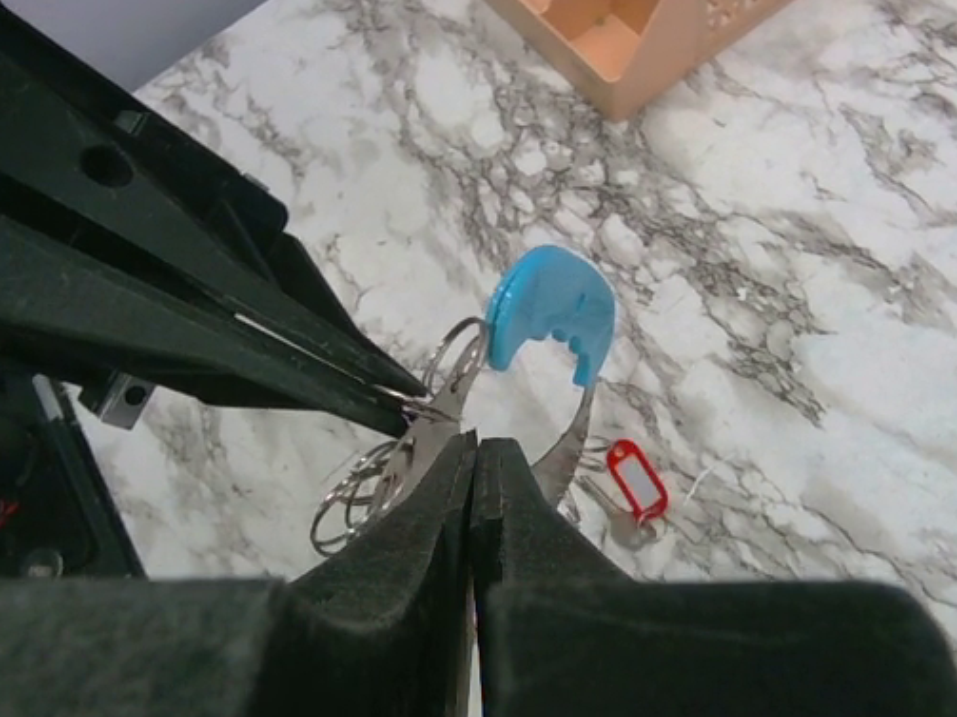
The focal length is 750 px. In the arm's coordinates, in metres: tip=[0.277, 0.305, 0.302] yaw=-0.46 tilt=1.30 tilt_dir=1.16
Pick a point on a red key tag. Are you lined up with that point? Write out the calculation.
Red key tag: pixel (628, 463)
Spot straight below the gripper: (597, 600)
Gap right in the image: about 0.023 m
Gap up in the image: about 0.075 m
Image right, in the arm's axes = (cos(yaw), sin(yaw)) = (cos(-0.46), sin(-0.46)) = (0.896, -0.444)
Image up, in the arm's axes = (-sin(yaw), cos(yaw)) = (0.444, 0.896)
Move = gap right * image right + gap up * image up = 0.023 * (0.896, -0.444) + 0.075 * (0.444, 0.896) = (0.054, 0.057) m
Goal = tip + move = (0.277, 0.305) + (0.054, 0.057) = (0.331, 0.362) m
Distance to move = sqrt(0.054^2 + 0.057^2) = 0.079 m
Lined up (within 0.02 m)? 0.079 >= 0.02, so no
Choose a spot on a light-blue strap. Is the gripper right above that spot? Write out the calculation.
Light-blue strap: pixel (552, 295)
Spot straight below the gripper: (597, 600)
Gap right in the image: about 0.011 m, after correcting for the viewing angle (in raw pixels, the point is left of the landing spot)
Gap up in the image: about 0.054 m
Image right, in the arm's axes = (cos(yaw), sin(yaw)) = (cos(-0.46), sin(-0.46)) = (0.896, -0.444)
Image up, in the arm's axes = (-sin(yaw), cos(yaw)) = (0.444, 0.896)
Move = gap right * image right + gap up * image up = 0.011 * (0.896, -0.444) + 0.054 * (0.444, 0.896) = (0.034, 0.044) m
Goal = tip + move = (0.277, 0.305) + (0.034, 0.044) = (0.311, 0.349) m
Distance to move = sqrt(0.034^2 + 0.044^2) = 0.056 m
Lined up (within 0.02 m)? 0.056 >= 0.02, so no
